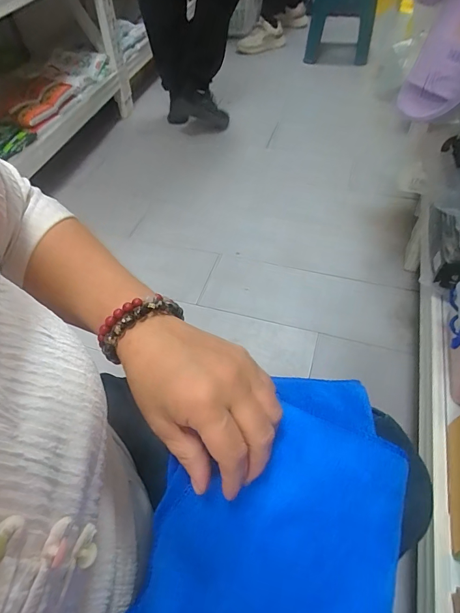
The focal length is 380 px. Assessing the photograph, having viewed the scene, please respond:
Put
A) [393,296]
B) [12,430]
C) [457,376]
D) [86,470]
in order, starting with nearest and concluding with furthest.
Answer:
1. [12,430]
2. [86,470]
3. [457,376]
4. [393,296]

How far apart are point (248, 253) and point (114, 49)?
40.01 inches

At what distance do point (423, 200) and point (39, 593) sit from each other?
40.38 inches

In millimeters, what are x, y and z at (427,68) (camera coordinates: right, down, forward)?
(321, -387, 673)

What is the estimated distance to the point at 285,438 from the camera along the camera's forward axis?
0.976 feet

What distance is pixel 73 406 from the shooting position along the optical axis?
20.7 cm

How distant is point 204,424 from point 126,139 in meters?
1.756

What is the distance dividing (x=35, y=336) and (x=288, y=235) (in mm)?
1014

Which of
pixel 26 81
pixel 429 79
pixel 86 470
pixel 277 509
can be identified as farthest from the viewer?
pixel 26 81

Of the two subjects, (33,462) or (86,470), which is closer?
(33,462)

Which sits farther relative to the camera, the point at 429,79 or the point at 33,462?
the point at 429,79

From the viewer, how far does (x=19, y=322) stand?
0.673 ft

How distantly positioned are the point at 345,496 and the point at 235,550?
0.087 metres

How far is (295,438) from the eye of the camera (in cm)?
29.5

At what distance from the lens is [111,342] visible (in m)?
0.270

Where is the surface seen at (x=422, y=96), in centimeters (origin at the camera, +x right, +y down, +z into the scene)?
(32.4, -35.4, 69.4)

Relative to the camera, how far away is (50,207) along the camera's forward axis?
33.7 centimetres

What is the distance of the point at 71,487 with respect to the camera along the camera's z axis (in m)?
0.189

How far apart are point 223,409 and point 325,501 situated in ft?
0.345

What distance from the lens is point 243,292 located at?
1008 millimetres

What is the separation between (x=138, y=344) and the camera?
26.3 cm

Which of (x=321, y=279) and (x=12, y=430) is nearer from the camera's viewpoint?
(x=12, y=430)

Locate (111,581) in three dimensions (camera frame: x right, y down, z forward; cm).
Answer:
(-8.3, 19.1, 24.7)
